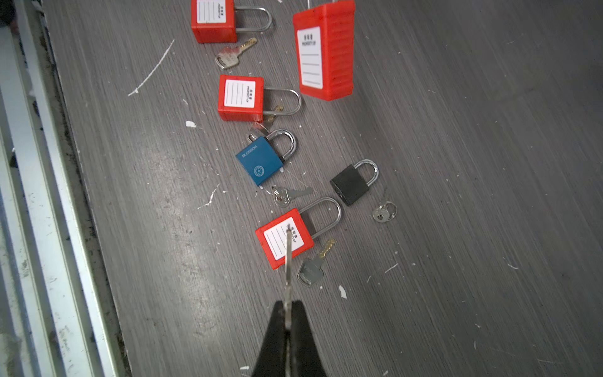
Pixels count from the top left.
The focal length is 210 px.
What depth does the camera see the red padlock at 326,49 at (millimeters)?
Maybe 116 millimeters.

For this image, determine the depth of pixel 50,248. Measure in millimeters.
203 millimeters, roughly.

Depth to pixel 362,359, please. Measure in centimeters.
20.7 centimeters.

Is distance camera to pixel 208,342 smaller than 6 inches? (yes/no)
no

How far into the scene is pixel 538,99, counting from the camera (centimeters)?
It's roughly 26.0 centimeters from the lens.

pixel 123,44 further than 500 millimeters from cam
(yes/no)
no

